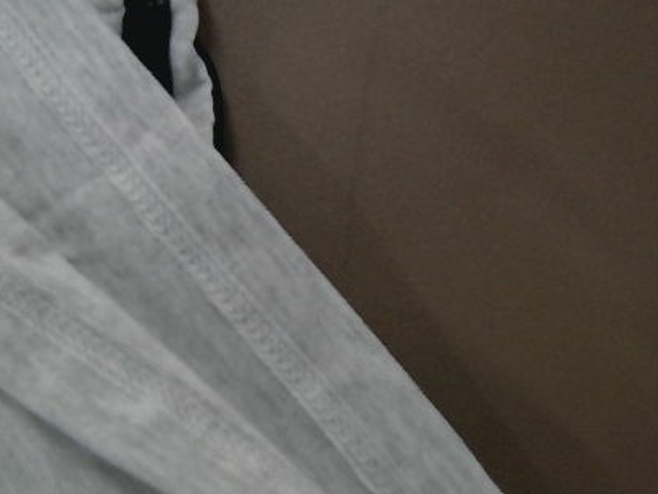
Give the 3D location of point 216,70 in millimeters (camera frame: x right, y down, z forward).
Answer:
(-25, -39, 163)

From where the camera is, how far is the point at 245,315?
157mm

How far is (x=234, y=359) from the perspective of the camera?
15.6 centimetres

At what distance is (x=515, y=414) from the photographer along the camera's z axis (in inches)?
6.16

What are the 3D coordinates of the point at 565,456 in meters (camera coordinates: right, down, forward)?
(0.048, 0.043, 0.156)

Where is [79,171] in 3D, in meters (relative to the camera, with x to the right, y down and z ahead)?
(-0.054, -0.016, 0.160)

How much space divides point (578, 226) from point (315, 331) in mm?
58

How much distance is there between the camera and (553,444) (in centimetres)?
15.6

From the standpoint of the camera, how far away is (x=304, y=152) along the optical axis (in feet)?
0.530

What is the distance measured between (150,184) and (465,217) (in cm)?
6.7

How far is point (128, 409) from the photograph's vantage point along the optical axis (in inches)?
6.05

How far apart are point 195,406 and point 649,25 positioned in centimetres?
12.3

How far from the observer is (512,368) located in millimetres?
157

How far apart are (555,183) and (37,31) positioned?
4.59 inches

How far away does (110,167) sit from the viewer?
0.160m

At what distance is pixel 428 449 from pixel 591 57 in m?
0.088

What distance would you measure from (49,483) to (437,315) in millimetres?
91

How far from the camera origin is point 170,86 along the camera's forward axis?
161mm
